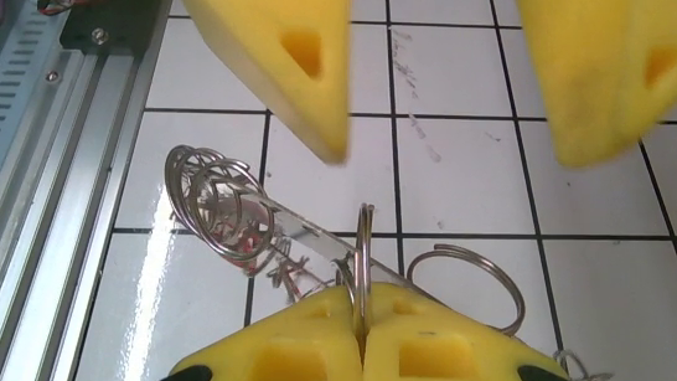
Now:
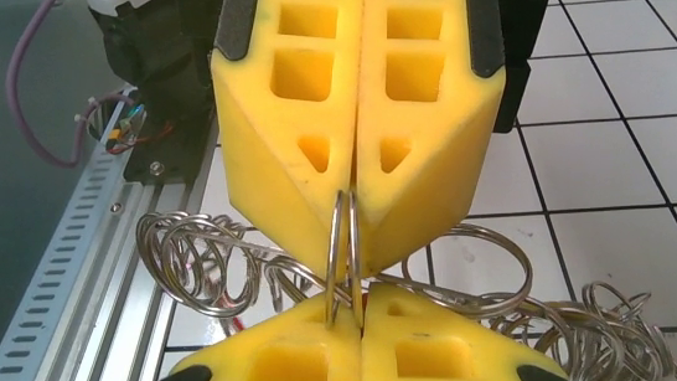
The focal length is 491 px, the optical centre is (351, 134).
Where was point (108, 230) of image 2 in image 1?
[44, 101]
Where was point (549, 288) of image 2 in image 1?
[510, 193]
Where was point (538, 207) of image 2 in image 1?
[508, 113]
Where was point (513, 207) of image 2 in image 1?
[483, 111]
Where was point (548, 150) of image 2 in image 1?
[524, 56]
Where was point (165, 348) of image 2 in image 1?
[112, 229]
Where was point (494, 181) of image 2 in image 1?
[466, 83]
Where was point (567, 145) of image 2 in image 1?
hidden
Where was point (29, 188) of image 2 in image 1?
out of view
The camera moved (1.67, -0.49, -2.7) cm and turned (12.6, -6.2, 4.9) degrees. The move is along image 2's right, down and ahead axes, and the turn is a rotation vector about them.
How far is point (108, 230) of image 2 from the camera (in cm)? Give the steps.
Match in image 1: (44, 101)
Lens distortion: small
With the camera's turn undone = (44, 101) rotated by (-12.6, 6.2, -4.9) degrees = (113, 232)
Shift in x = 113 − 108 = 5 px, too small to triangulate
Depth ≈ 43.1 cm
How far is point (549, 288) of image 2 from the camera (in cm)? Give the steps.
Match in image 1: (510, 193)
Lens distortion: small
With the camera's turn undone = (510, 193) rotated by (-12.6, 6.2, -4.9) degrees = (591, 295)
Shift in x = 591 − 549 = 42 px
Pixels from centre = 591 − 351 = 240 px
Depth = (focal length × move right − pixels from centre × move ahead) ÷ shift = (491 × 1.67 − 240 × (-2.7)) ÷ 42 = (819.97 − (-648)) ÷ 42 = 1467.97 ÷ 42 = 35.0 cm
